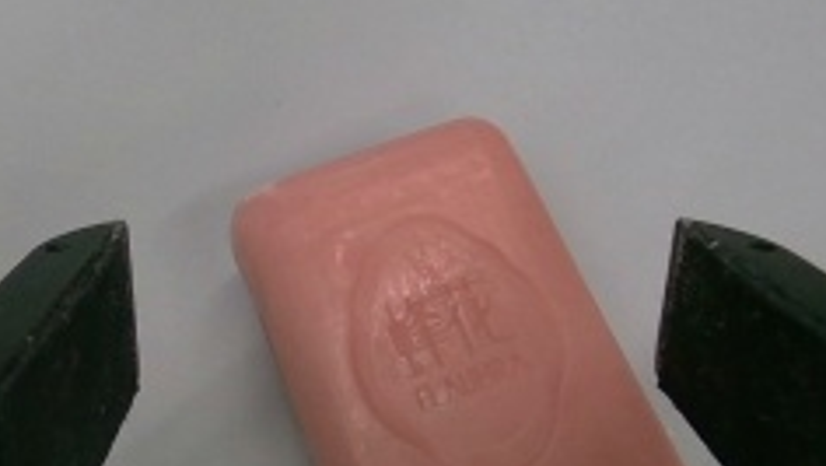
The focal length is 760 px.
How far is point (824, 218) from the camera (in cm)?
15.6
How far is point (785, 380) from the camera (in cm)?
7.7
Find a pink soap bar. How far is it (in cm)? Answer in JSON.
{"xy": [495, 460], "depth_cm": 11.1}
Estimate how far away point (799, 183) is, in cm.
15.9
